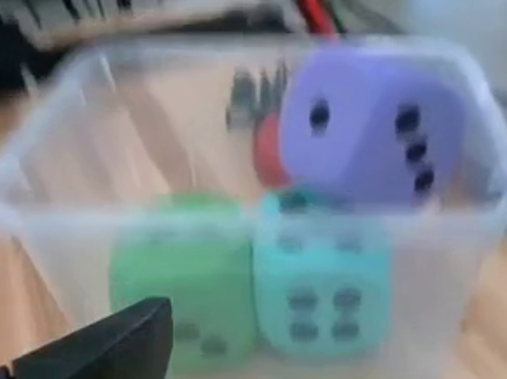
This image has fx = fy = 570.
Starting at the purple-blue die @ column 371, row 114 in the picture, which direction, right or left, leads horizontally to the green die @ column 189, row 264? left
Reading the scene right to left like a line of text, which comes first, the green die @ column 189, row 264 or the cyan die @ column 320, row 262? the cyan die
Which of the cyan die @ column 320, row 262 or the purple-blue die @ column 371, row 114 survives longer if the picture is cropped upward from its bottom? the purple-blue die
